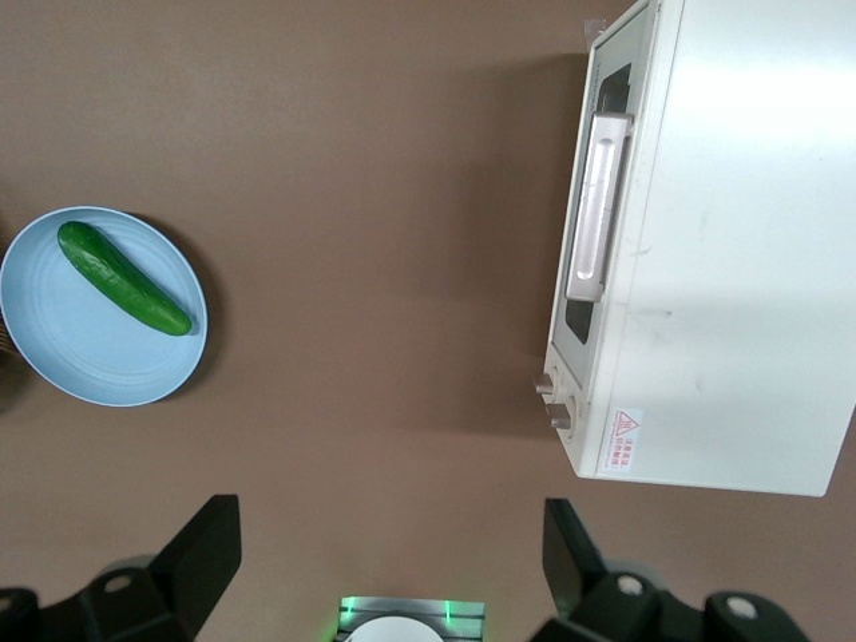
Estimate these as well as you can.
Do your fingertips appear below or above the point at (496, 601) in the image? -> above
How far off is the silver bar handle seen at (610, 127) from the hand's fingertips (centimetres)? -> 30.3 centimetres
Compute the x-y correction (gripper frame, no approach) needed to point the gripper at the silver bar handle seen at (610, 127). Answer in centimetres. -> right: 13.0 centimetres / up: 16.0 centimetres
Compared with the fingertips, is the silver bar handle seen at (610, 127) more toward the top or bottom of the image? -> top
